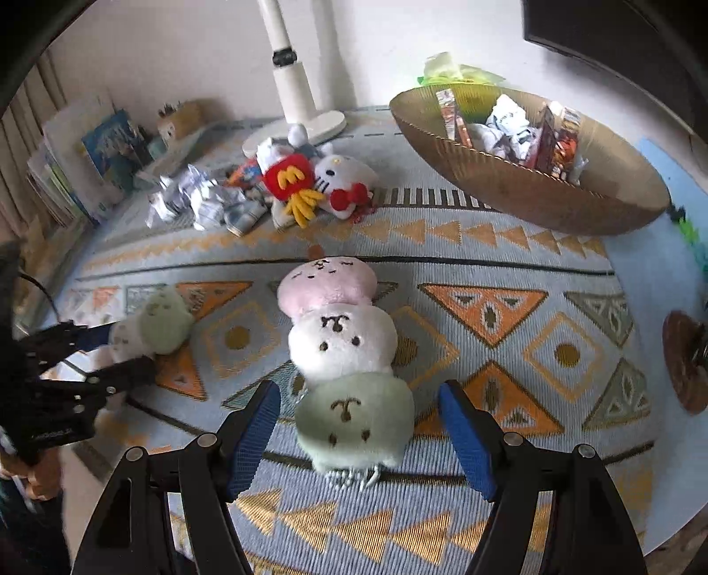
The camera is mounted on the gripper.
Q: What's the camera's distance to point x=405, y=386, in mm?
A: Approximately 106 millimetres.
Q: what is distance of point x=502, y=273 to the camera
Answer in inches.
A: Approximately 6.1 inches.
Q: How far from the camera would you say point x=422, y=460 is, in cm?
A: Approximately 10.7 centimetres.
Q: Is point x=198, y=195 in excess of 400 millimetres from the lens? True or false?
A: False.
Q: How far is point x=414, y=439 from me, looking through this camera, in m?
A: Approximately 0.113 metres.
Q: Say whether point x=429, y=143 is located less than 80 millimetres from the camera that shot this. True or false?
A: False.
